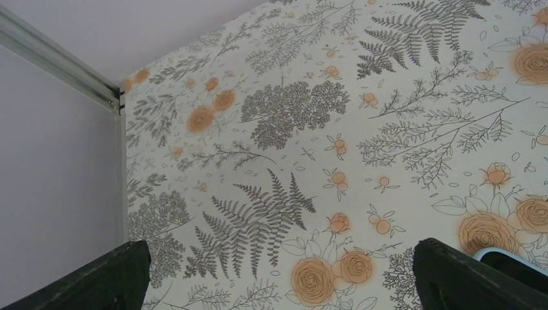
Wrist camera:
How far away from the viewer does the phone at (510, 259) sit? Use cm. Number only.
20.1
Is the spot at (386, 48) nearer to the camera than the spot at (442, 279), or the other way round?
spot at (442, 279)
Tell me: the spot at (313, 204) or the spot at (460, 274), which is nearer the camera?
spot at (460, 274)
